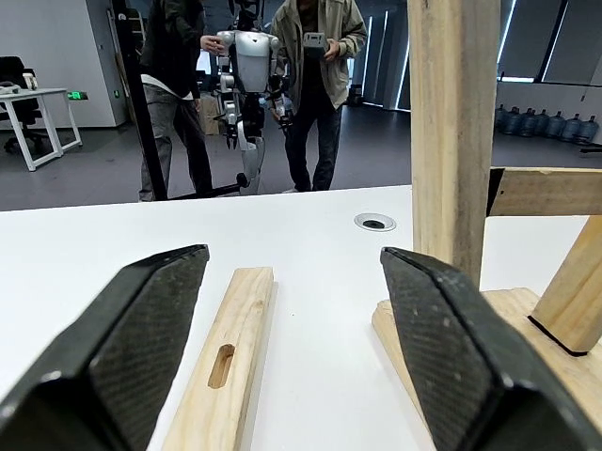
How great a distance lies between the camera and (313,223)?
40.0 centimetres

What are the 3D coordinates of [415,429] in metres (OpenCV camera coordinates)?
(0.068, 0.112, 0.169)

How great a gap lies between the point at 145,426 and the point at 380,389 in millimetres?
165

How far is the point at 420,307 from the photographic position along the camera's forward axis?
0.07m

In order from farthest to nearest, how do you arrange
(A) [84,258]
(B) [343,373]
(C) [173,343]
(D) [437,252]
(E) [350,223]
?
(E) [350,223] → (A) [84,258] → (B) [343,373] → (D) [437,252] → (C) [173,343]

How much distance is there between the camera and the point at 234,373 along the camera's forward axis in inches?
6.78

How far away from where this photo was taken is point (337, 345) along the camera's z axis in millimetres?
220

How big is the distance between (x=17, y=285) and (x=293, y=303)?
262mm

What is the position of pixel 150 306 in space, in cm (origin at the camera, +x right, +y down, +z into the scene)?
(-3.4, 1.5, 6.5)

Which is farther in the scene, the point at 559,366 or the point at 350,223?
the point at 350,223

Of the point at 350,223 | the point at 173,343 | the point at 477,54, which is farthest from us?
the point at 350,223

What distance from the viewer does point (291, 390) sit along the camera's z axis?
0.614 ft

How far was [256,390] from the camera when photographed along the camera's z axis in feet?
0.61

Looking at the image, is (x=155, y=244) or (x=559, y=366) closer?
(x=559, y=366)

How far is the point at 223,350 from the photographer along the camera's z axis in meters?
0.19

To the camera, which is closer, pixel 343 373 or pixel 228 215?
pixel 343 373

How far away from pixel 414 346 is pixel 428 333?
0.41 inches

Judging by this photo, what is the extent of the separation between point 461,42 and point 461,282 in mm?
95

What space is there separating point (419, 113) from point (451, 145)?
0.077 feet

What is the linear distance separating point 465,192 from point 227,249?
0.26 m

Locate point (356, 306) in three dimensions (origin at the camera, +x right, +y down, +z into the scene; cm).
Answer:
(4.9, 6.0, 25.7)

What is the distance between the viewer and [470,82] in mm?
110

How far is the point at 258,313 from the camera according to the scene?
0.22 metres
